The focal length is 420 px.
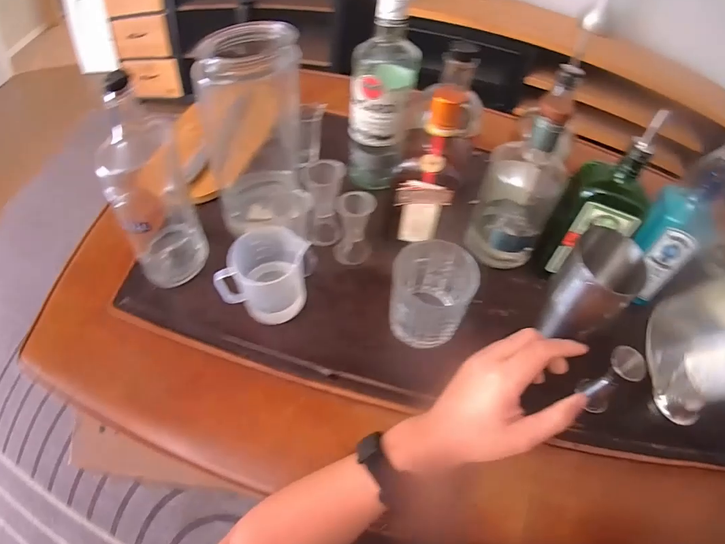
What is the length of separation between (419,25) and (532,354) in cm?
125.1

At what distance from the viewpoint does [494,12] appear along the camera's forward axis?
1.26 metres

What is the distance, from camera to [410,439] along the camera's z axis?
11.87 inches

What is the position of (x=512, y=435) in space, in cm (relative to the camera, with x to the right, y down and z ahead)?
(10.8, 12.0, 27.6)

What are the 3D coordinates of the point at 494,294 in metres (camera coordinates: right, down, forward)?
(0.166, 0.028, 0.511)

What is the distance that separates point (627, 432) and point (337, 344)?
34.7cm

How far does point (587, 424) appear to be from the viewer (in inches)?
15.16

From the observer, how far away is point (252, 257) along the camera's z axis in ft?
1.54

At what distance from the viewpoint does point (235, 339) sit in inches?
18.07

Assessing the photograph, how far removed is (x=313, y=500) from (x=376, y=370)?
170 millimetres

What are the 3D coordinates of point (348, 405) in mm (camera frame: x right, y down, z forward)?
(-17, 137, 419)

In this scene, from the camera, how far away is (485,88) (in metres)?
1.32

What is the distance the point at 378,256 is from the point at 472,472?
0.924 feet

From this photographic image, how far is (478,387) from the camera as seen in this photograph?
0.931 feet

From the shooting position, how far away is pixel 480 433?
10.90 inches

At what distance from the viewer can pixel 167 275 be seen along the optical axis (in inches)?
19.34
